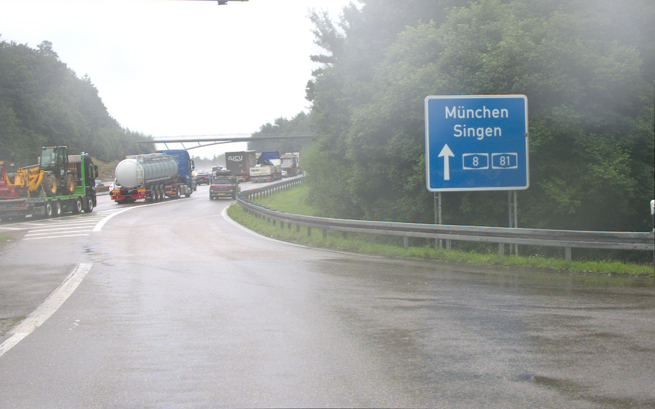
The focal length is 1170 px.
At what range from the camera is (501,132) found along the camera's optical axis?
28.1 m

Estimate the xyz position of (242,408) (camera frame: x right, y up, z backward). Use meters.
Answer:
(-0.57, -1.43, -8.05)

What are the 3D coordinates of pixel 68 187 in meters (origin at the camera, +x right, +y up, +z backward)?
(-13.91, 0.68, -63.32)

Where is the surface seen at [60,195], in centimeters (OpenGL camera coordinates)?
(-1323, 25, -5849)

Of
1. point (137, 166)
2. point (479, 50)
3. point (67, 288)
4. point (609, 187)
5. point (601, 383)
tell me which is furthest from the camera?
point (137, 166)

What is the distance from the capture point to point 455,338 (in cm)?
1180

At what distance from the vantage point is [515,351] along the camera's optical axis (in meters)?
10.9

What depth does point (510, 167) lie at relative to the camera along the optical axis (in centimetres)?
2811

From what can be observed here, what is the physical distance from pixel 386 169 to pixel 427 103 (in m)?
2.68

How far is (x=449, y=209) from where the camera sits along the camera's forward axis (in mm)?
33807

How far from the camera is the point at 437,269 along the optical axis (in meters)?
25.5

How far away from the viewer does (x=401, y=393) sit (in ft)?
28.7

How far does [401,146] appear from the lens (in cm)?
3391

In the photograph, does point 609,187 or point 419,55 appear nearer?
point 609,187

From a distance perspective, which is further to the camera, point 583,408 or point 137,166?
point 137,166

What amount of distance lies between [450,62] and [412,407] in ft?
85.2

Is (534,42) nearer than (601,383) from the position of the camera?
No

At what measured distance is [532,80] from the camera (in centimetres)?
3139

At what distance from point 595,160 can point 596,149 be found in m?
0.35

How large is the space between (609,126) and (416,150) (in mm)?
5391

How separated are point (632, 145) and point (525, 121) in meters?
5.53

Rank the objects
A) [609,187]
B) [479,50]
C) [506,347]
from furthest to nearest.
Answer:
[479,50] > [609,187] > [506,347]

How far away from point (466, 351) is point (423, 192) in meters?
24.0
